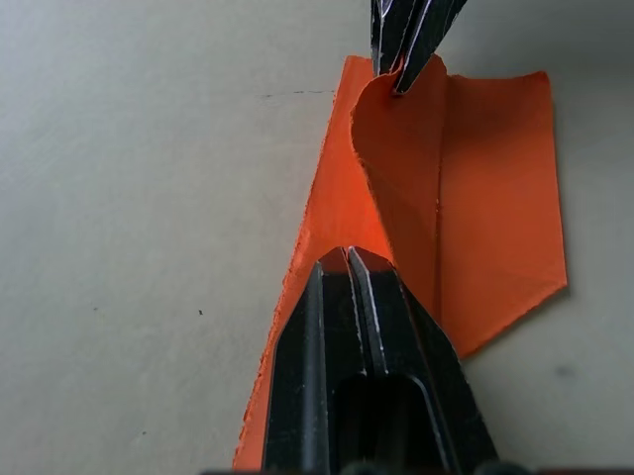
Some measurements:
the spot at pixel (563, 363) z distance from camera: 0.092 meters
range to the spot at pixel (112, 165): 0.124 meters
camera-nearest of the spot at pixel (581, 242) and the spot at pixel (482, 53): The spot at pixel (581, 242)
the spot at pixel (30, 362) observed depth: 0.093 meters
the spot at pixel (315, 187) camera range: 0.118 meters
